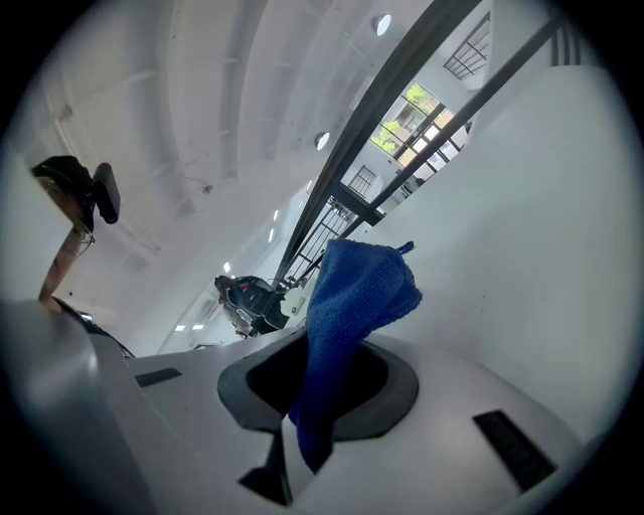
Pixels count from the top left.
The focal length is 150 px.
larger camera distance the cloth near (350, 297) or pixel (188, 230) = pixel (188, 230)
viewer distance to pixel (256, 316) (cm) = 111.8
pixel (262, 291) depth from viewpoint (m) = 1.296
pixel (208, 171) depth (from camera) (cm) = 248.3
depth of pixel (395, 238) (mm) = 312
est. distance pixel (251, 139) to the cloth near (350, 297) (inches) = 164.8
